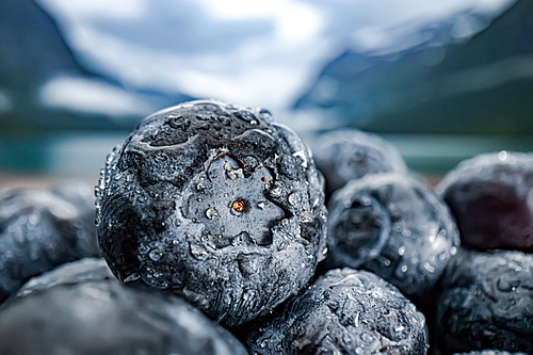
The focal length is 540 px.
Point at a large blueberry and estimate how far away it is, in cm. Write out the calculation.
Position in the image: (212, 208)
Endpoints: (103, 170), (323, 248)
Size in pixels = √((323 − 103)² + (248 − 170)²) = 233 px
Physical size ≈ 1.6 cm
Depth = focal length × physical size / size in pixels = 540 × 1.6 / 233 = 3.7 cm
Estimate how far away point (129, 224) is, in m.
0.036
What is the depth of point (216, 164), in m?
0.037
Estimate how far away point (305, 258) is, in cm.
3.9
